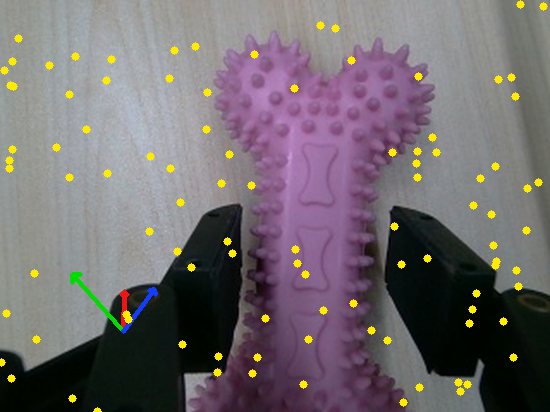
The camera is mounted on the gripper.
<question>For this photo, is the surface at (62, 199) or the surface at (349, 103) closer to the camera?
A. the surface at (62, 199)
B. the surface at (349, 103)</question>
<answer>B</answer>
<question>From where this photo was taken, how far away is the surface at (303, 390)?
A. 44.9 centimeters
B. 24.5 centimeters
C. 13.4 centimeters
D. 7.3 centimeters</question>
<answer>D</answer>
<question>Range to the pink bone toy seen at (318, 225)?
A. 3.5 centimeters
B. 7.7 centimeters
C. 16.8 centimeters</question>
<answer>B</answer>
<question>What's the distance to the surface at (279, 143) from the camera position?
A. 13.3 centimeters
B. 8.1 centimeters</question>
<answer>B</answer>
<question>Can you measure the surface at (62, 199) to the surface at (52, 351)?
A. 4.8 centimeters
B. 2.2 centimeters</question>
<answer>A</answer>
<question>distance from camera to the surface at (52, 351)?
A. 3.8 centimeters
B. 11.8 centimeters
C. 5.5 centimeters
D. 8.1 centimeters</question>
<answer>B</answer>
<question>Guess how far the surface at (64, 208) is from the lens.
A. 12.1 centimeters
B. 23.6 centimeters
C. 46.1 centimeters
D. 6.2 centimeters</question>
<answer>A</answer>
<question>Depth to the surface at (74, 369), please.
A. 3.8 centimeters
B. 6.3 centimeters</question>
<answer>B</answer>
